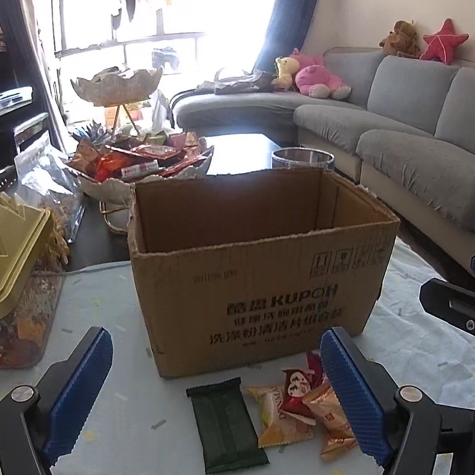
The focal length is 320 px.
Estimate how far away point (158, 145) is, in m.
0.603
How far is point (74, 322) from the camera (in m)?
0.357
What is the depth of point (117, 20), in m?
2.764
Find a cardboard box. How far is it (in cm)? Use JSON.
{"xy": [246, 265], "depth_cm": 22.8}
